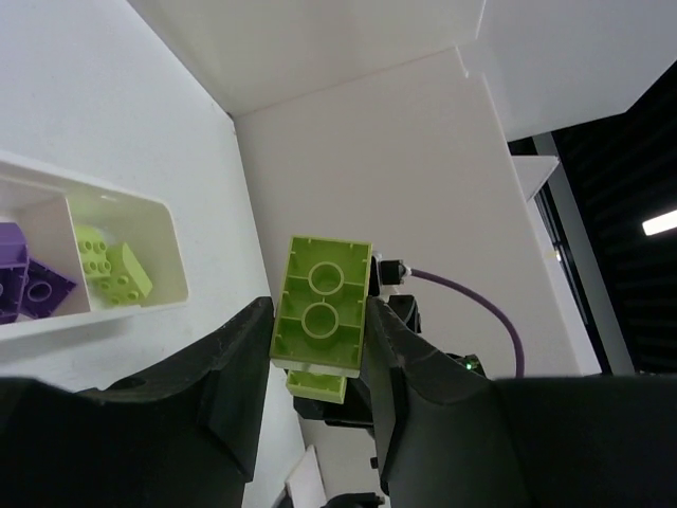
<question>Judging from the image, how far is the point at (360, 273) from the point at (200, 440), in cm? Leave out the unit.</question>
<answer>9.8</answer>
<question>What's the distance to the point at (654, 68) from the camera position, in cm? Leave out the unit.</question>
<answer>112.8</answer>
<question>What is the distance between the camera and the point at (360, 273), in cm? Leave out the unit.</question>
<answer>15.7</answer>
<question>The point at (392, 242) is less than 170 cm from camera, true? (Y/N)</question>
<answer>Y.</answer>
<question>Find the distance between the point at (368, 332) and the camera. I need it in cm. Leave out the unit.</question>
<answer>12.7</answer>
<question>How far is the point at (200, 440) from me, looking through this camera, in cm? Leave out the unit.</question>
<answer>6.7</answer>
